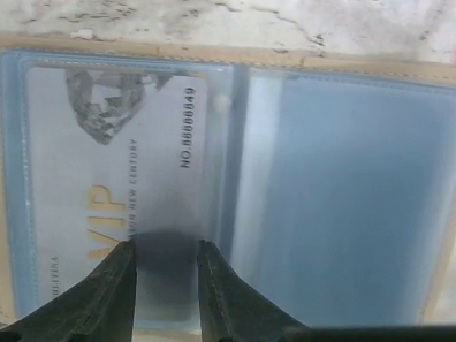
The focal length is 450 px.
**Is the card holder seen at (323, 168) neither right of the centre nor in the exact middle of the photo?**
no

**Scanning this image right to left, as in Arabic, would you reach the card holder seen at (323, 168) after or before the centre?**
before

